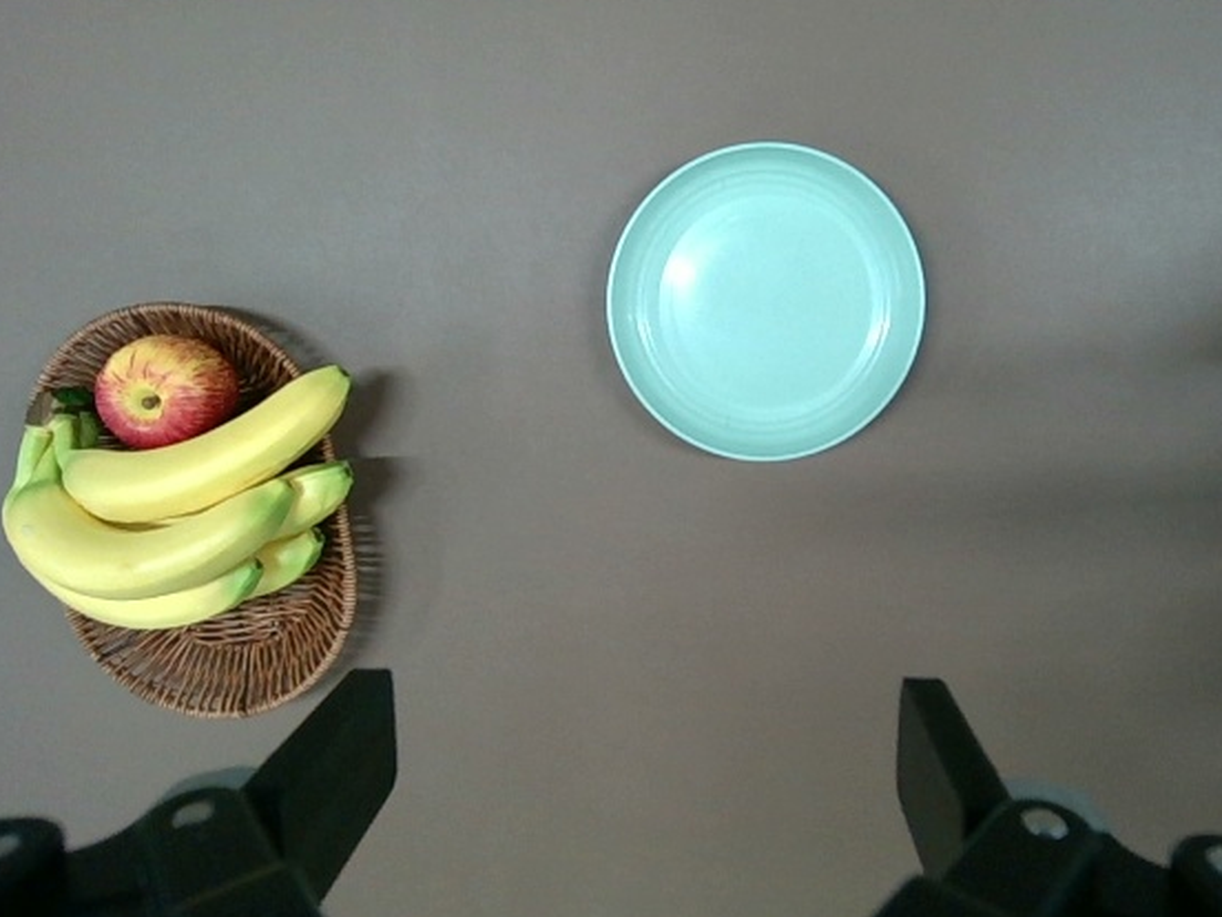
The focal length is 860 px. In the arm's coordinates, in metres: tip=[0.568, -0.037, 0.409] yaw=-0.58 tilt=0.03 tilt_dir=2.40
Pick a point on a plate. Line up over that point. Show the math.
Plate: pixel (762, 300)
Going straight down, the gripper lands at: (704, 448)
Error right in the picture ≈ 0.040 m
Error up in the picture ≈ 0.094 m
Picture right, in the arm's axes = (cos(yaw), sin(yaw)) = (cos(-0.58), sin(-0.58)) = (0.836, -0.548)
Picture up, in the arm's axes = (-sin(yaw), cos(yaw)) = (0.548, 0.836)
Move = error right * picture right + error up * picture up = 0.040 * (0.836, -0.548) + 0.094 * (0.548, 0.836) = (0.085, 0.057) m
Target = tip + move = (0.568, -0.037) + (0.085, 0.057) = (0.653, 0.020) m
Length of the move = sqrt(0.085^2 + 0.057^2) = 0.102 m
Lined up already (within 0.02 m)? 0.102 >= 0.02, so no
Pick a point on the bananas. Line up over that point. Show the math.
Bananas: pixel (175, 503)
Going straight down, the gripper lands at: (704, 448)
Error right in the picture ≈ -0.309 m
Error up in the picture ≈ -0.019 m
Picture right, in the arm's axes = (cos(yaw), sin(yaw)) = (cos(-0.58), sin(-0.58)) = (0.836, -0.548)
Picture up, in the arm's axes = (-sin(yaw), cos(yaw)) = (0.548, 0.836)
Move = error right * picture right + error up * picture up = -0.309 * (0.836, -0.548) + (-0.019) * (0.548, 0.836) = (-0.269, 0.153) m
Target = tip + move = (0.568, -0.037) + (-0.269, 0.153) = (0.299, 0.116) m
Length of the move = sqrt((-0.269)^2 + 0.153^2) = 0.309 m
Lined up already (within 0.02 m)? 0.309 >= 0.02, so no
